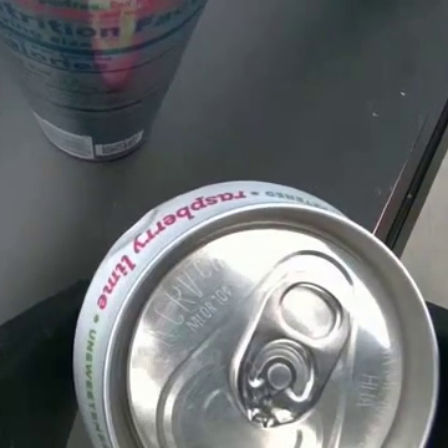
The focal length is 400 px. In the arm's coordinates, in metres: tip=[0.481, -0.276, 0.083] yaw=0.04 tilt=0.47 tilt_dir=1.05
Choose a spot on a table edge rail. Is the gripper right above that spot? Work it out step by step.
Table edge rail: pixel (431, 137)
Spot straight below the gripper: (222, 298)
Gap right in the image ≈ 0.137 m
Gap up in the image ≈ 0.070 m
Image right, in the arm's axes = (cos(yaw), sin(yaw)) = (cos(0.04), sin(0.04)) = (0.999, 0.040)
Image up, in the arm's axes = (-sin(yaw), cos(yaw)) = (-0.040, 0.999)
Move = gap right * image right + gap up * image up = 0.137 * (0.999, 0.040) + 0.070 * (-0.040, 0.999) = (0.134, 0.075) m
Target = tip + move = (0.481, -0.276) + (0.134, 0.075) = (0.615, -0.201) m
Distance to move = sqrt(0.134^2 + 0.075^2) = 0.154 m
Lined up (within 0.02 m)? 0.154 >= 0.02, so no
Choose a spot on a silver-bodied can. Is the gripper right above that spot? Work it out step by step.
Silver-bodied can: pixel (88, 75)
Spot straight below the gripper: (222, 298)
Gap right in the image ≈ -0.037 m
Gap up in the image ≈ 0.051 m
Image right, in the arm's axes = (cos(yaw), sin(yaw)) = (cos(0.04), sin(0.04)) = (0.999, 0.040)
Image up, in the arm's axes = (-sin(yaw), cos(yaw)) = (-0.040, 0.999)
Move = gap right * image right + gap up * image up = -0.037 * (0.999, 0.040) + 0.051 * (-0.040, 0.999) = (-0.039, 0.049) m
Target = tip + move = (0.481, -0.276) + (-0.039, 0.049) = (0.442, -0.227) m
Distance to move = sqrt((-0.039)^2 + 0.049^2) = 0.063 m
Lined up (within 0.02 m)? 0.063 >= 0.02, so no
